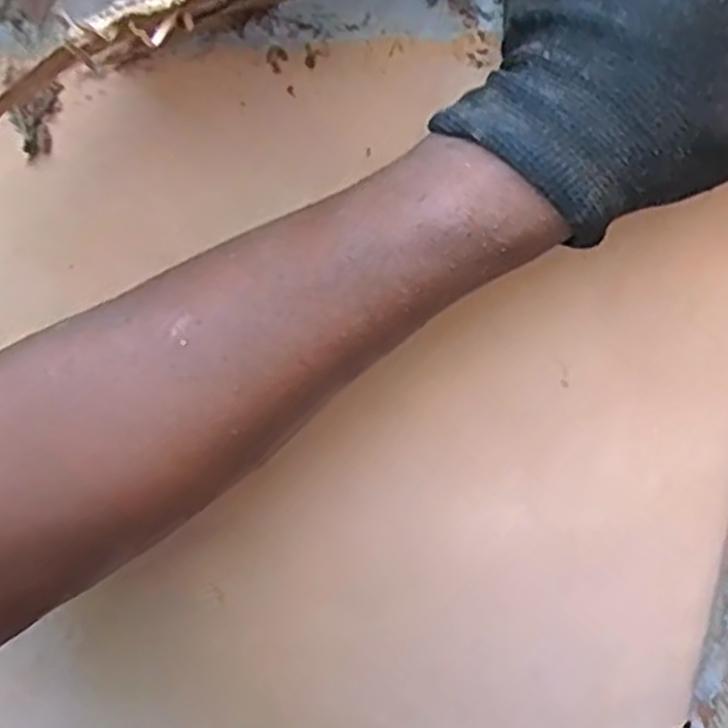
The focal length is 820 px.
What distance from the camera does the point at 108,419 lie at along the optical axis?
9.85 inches

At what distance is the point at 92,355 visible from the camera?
10.12 inches

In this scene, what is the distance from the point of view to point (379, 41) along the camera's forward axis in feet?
0.897

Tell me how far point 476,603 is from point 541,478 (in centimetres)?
7.2

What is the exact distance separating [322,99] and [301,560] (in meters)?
0.194

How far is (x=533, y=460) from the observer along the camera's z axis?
0.350 metres

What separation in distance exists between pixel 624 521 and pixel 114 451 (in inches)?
8.86

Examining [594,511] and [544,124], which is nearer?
[544,124]

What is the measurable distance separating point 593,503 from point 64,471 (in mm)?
220

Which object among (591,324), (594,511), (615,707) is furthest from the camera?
(615,707)

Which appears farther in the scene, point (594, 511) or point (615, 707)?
point (615, 707)

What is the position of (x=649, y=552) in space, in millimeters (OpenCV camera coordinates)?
(134, 88, 369)

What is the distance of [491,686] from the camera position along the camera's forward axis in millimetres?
413

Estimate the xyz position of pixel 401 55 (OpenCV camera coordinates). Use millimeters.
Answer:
(14, -103, 276)

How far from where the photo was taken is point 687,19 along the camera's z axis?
0.680 ft

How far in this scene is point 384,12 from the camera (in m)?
0.270

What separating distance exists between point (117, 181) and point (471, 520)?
0.199 m

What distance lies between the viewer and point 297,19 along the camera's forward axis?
0.269 m

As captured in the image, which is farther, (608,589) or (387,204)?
(608,589)

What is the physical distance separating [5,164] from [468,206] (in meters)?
0.161

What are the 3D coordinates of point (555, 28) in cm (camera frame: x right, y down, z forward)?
(5.5, -9.5, 22.9)

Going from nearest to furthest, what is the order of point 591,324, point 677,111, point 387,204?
point 677,111
point 387,204
point 591,324

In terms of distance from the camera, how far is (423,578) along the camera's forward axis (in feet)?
1.220
